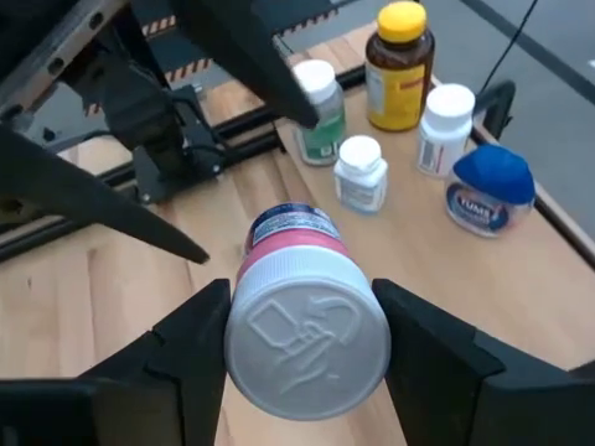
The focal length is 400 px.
- Which one is closer up, the spot at 497,366 or the blue bottle at 490,188?
- the spot at 497,366
- 7.8 inches: is the amber yellow-capped bottle at 398,68 farther than that from the camera? (yes/no)
- yes
- How far away does the spot at 492,217 sit from the point where this was shot in inches?
- 15.3 inches
- So how far is the blue bottle at 490,188 from the pink bottle at 299,263 in inches?
- 12.6 inches
- How long would a straight line from the spot at 497,232 to the spot at 578,161 be in inches?
- 54.0 inches
- Depth to the spot at 578,161, please. (Unit: inches)
- 59.0 inches
- I want the depth gap: how far behind the spot at 196,319 is the spot at 55,341 in inches?
- 16.2 inches
- In this picture, how far from the camera is the pink bottle at 299,263 in inches?
- 3.7 inches
